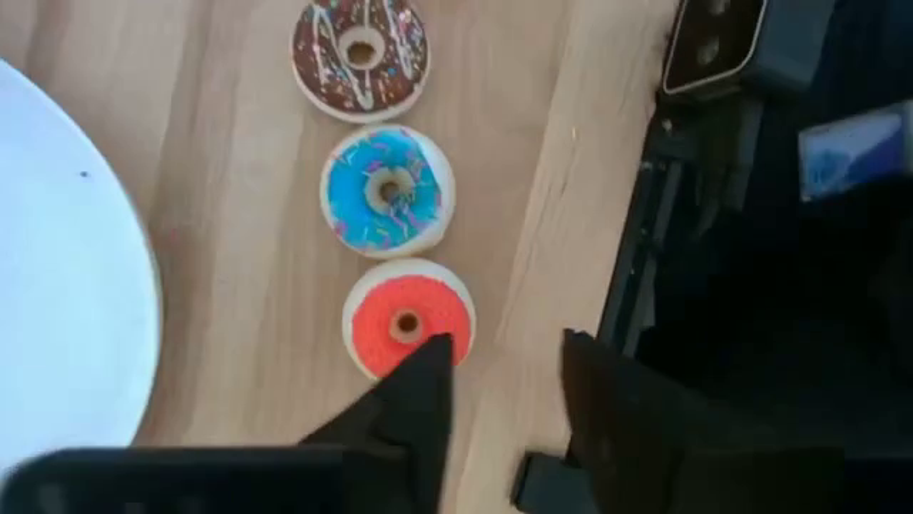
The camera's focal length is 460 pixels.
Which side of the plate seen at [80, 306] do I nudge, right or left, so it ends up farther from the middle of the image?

right

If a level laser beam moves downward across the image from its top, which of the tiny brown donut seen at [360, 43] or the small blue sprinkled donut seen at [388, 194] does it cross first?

the tiny brown donut

